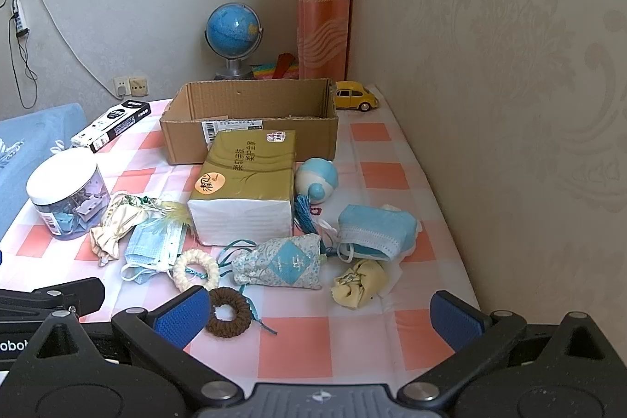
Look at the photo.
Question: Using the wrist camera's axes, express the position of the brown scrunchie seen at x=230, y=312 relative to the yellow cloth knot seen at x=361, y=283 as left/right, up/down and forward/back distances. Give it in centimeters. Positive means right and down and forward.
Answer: -10.9, 2.6, -0.1

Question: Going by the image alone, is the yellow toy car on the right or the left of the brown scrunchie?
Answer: right

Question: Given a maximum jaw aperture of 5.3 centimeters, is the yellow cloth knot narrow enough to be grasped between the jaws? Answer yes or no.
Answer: yes

